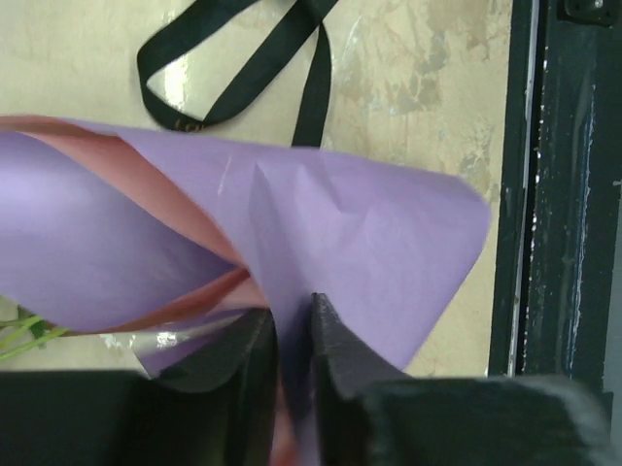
[INFO] distance between the surface at [528, 370] and the surface at [85, 209] (cm): 42.9
[INFO] distance the surface at [491, 371] to the surface at [106, 349] (cm): 35.8
[INFO] the surface at [85, 209] distance to camera (cm): 15.1
[INFO] the surface at [261, 384] depth estimate (cm): 8.8
